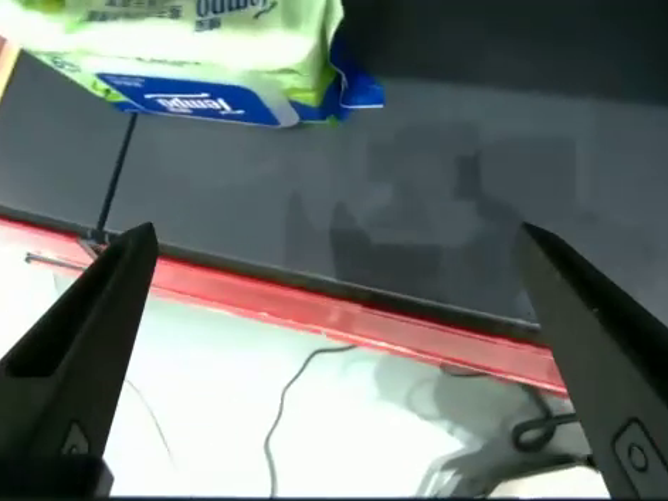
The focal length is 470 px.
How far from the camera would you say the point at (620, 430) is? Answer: Roughly 86 millimeters.
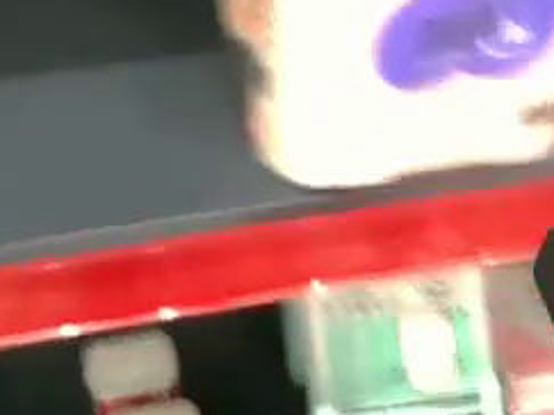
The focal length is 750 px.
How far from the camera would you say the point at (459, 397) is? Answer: Roughly 698 millimeters.
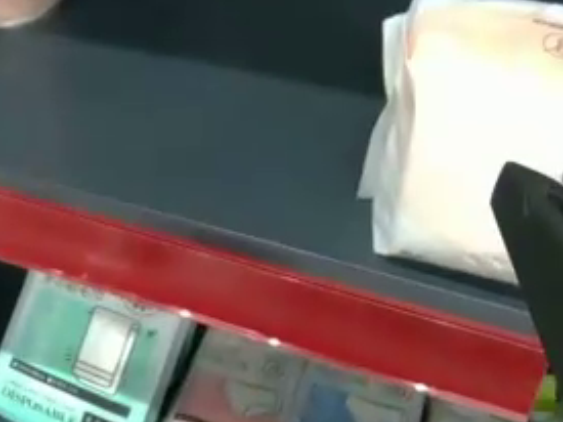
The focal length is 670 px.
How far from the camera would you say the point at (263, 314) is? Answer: Roughly 320 millimeters.
